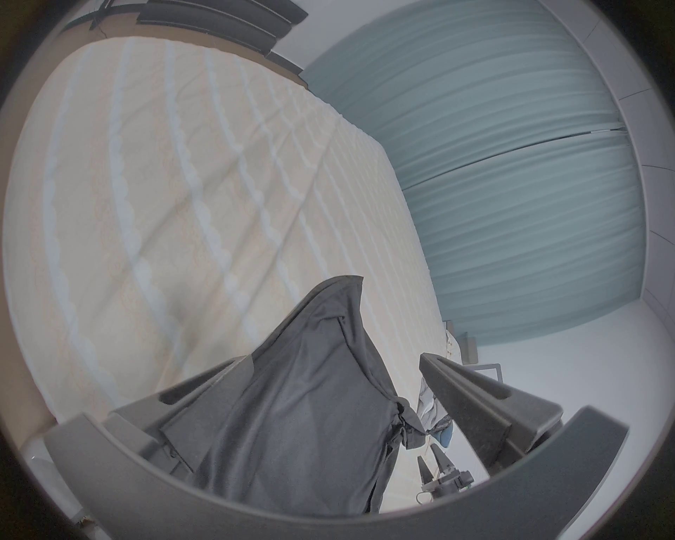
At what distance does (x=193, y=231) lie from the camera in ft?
0.49

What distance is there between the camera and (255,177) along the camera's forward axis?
0.22m

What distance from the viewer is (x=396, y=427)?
1.166 ft

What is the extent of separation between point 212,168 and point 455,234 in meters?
1.55

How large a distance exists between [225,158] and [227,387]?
9.70 inches

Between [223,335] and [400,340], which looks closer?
[223,335]

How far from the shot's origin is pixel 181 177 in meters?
0.14

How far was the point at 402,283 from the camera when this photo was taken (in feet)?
2.01

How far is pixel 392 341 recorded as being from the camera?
44.8cm

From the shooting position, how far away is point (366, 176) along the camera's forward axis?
1.953 ft

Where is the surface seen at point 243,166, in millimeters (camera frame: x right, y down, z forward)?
(-125, -138, 206)

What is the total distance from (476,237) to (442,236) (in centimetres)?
28.1

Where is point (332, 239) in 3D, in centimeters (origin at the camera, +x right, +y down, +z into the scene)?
(-0.9, -5.6, 33.2)

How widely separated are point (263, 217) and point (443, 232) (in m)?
1.46

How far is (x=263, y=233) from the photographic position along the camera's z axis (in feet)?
0.70

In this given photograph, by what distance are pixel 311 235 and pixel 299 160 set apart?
0.15m

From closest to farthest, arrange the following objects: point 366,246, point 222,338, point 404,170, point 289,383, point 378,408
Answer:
1. point 222,338
2. point 289,383
3. point 378,408
4. point 366,246
5. point 404,170

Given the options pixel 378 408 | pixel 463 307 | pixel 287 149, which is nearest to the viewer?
pixel 287 149

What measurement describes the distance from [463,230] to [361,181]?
3.758 ft

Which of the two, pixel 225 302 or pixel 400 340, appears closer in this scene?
pixel 225 302

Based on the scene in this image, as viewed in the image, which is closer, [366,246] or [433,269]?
[366,246]

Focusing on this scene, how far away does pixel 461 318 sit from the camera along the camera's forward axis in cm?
155.2

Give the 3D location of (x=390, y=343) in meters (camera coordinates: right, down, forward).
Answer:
(0.134, 0.187, 0.430)
